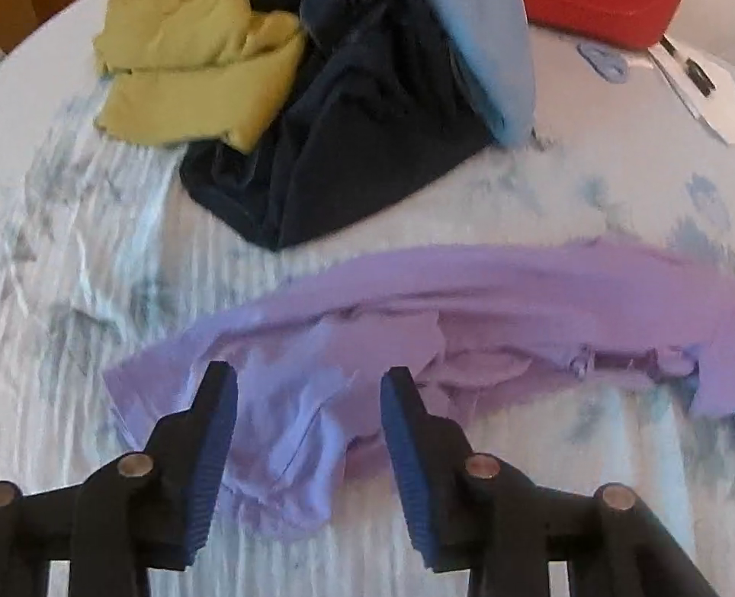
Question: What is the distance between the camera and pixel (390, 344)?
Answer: 22.5 cm

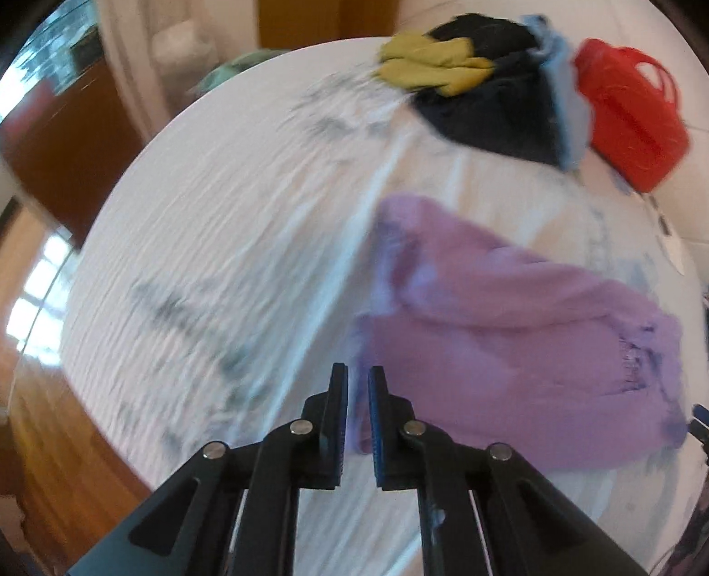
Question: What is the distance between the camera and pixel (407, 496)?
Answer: 14.1 cm

